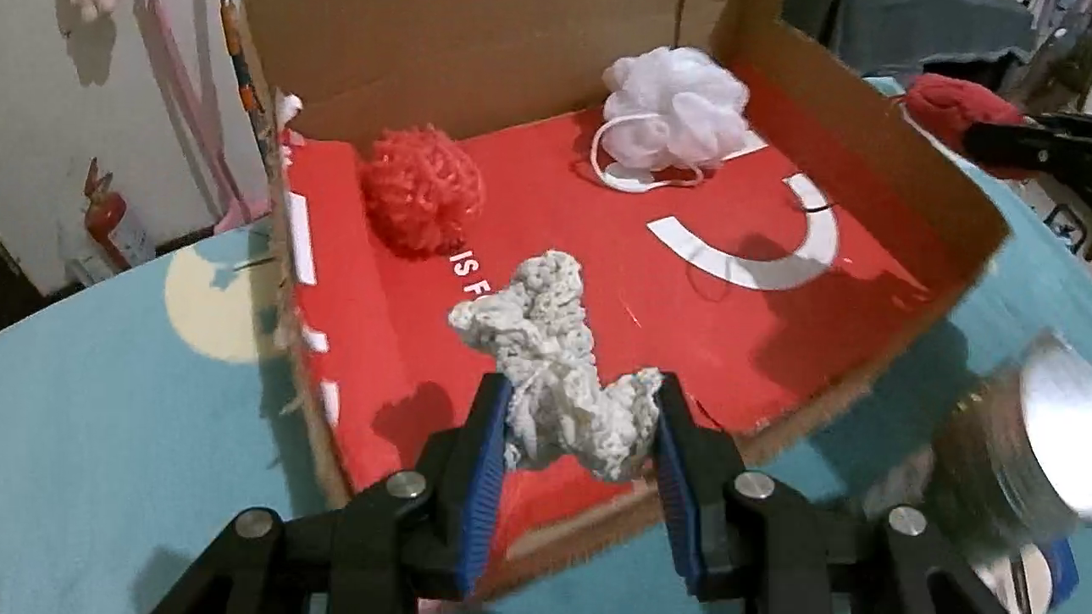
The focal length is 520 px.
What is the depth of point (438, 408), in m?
0.207
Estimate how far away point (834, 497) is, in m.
0.198
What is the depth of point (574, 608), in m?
0.165
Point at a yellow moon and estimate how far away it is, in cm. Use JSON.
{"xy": [208, 300], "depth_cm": 24.1}
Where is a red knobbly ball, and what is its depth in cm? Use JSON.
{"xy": [420, 199], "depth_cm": 23.9}
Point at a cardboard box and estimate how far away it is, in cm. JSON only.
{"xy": [493, 24], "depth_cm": 28.5}
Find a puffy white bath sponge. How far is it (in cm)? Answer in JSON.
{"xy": [675, 113], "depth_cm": 29.7}
